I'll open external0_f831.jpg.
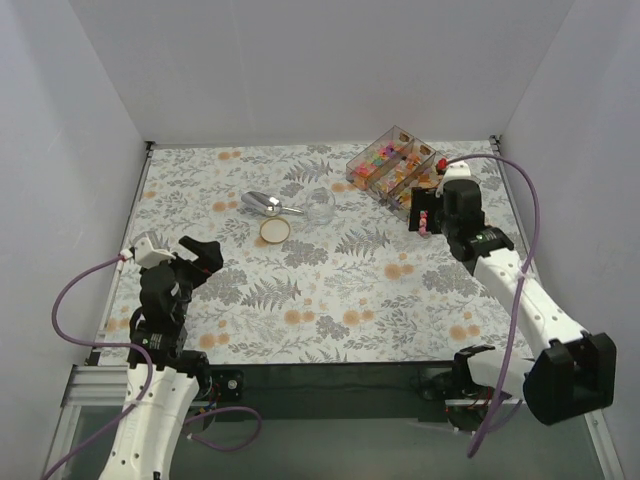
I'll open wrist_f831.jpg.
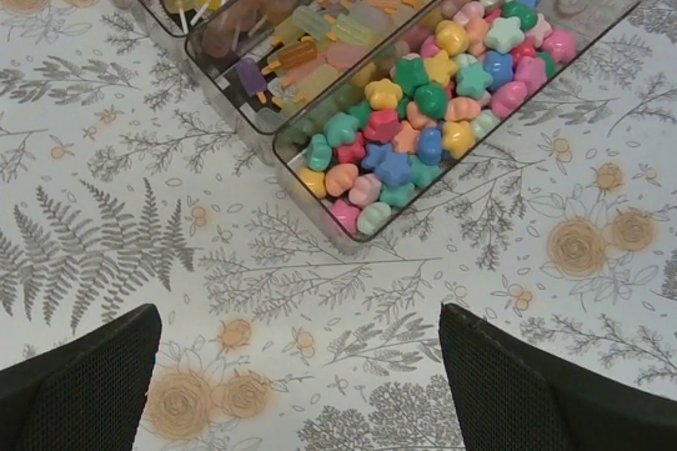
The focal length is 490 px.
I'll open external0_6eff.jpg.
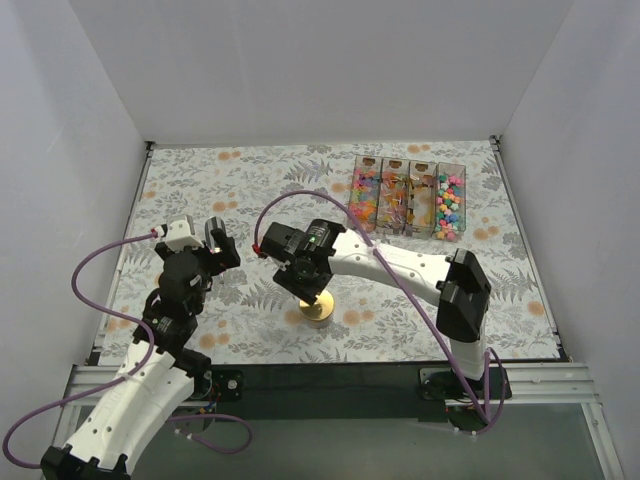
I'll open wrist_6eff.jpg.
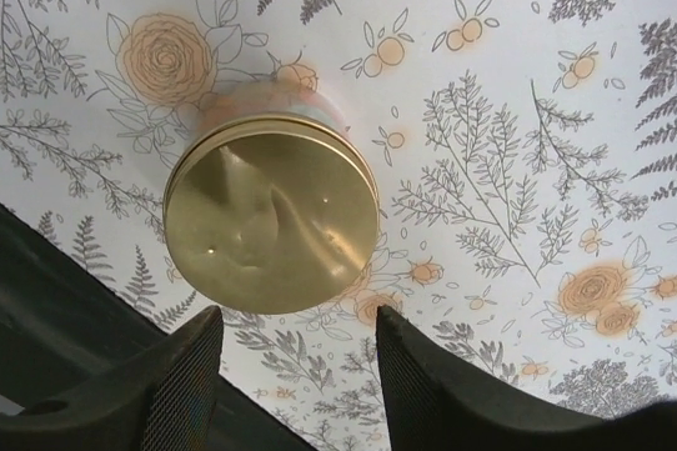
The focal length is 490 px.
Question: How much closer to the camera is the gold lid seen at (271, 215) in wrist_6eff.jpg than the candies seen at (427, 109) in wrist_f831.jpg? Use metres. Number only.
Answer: 0.122

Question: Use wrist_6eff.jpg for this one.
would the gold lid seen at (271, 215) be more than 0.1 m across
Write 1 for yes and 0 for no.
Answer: 0

